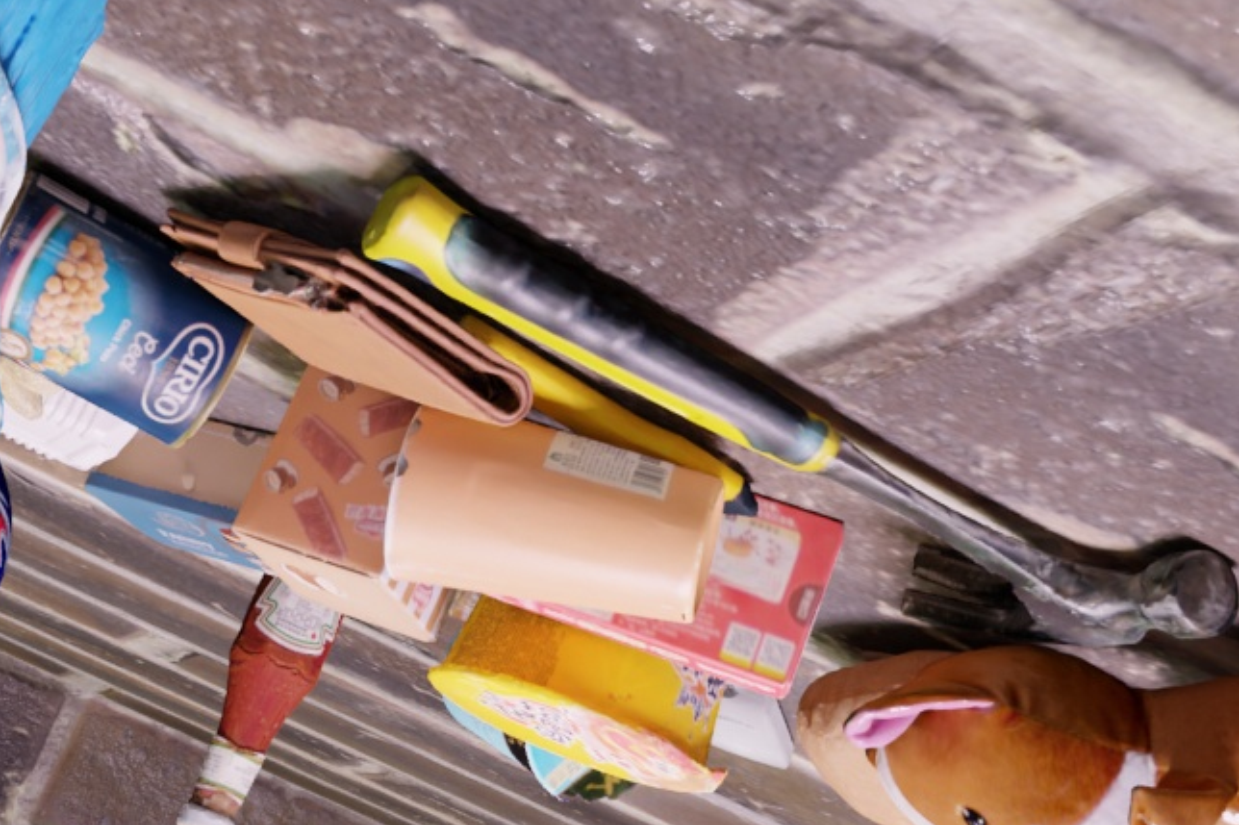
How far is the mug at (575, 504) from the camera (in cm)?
70.4
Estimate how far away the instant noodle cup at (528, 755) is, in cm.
106.4
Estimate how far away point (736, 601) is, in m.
0.742
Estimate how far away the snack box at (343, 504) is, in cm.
80.6
